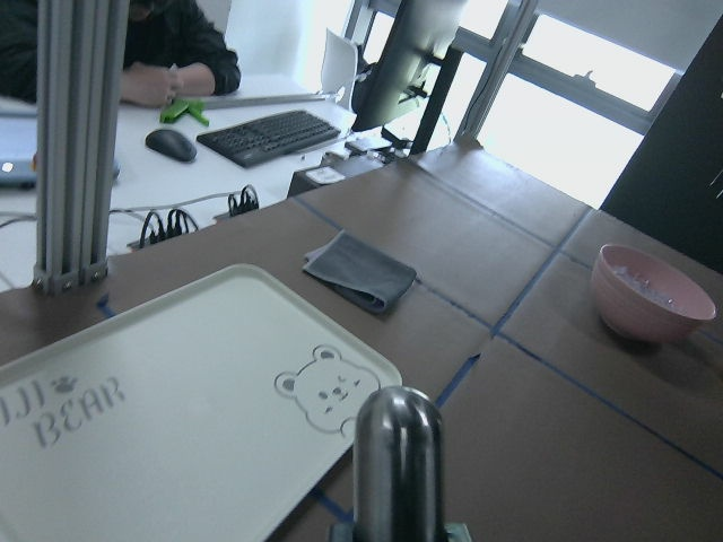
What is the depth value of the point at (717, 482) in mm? 647 millimeters
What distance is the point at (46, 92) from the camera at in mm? 445 millimeters
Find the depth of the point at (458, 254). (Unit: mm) 932 millimeters
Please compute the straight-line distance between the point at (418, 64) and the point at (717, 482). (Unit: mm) 1042 millimeters
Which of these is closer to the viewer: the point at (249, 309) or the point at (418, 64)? The point at (249, 309)
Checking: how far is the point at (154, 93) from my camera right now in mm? 1238 millimeters
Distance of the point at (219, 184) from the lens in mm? 1069 millimeters
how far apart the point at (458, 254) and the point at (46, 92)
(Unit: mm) 666 millimeters
